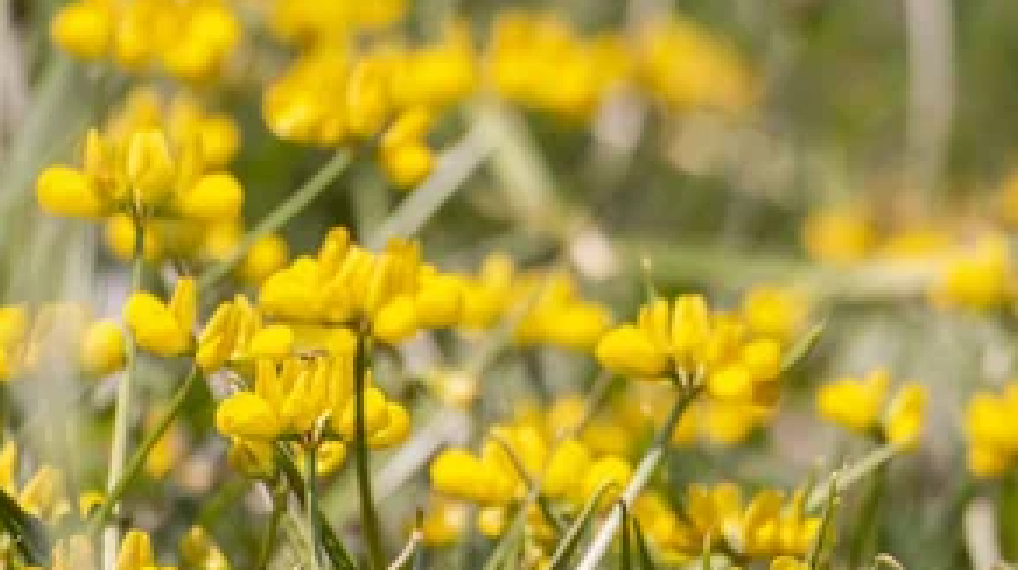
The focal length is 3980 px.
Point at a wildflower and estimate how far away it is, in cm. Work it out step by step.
Location: (141, 183)
Edges: (40, 176), (239, 187)
Span in the image = √((239 − 40)² + (187 − 176)²) = 199 px
Actual span ≈ 2.2 cm
Distance = focal length × actual span / span in the image = 3980 × 2.2 / 199 = 44.0 cm
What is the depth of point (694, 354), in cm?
44.4
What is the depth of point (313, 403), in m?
0.422
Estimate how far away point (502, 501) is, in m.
0.465
